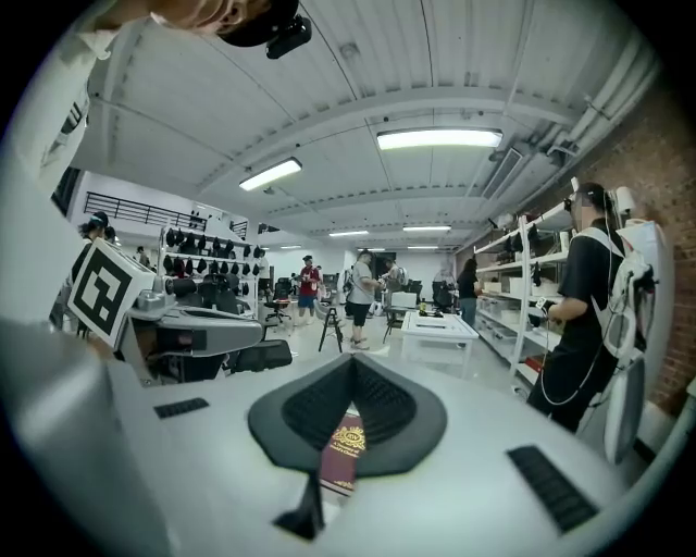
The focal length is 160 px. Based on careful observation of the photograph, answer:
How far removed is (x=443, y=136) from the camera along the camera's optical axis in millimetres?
1118

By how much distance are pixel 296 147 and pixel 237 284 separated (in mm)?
1859

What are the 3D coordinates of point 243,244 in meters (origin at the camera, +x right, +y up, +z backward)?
(-2.357, 0.647, -3.047)

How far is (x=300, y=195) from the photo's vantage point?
3.214 metres

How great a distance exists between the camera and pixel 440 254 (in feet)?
15.079

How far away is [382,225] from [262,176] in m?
3.474

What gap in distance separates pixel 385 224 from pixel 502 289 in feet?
11.330

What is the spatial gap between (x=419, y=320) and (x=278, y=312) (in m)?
3.773

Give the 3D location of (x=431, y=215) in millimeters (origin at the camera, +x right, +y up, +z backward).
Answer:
(1991, 1527, -3887)

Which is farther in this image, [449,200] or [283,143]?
[449,200]

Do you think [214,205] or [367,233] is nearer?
[214,205]

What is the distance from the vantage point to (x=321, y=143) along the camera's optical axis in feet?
5.748

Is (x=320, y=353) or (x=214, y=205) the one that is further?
(x=214, y=205)

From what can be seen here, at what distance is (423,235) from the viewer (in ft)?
14.415

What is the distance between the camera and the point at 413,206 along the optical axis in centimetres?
344.6

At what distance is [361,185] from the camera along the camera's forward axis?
2820mm

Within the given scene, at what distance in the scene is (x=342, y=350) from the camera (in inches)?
95.47
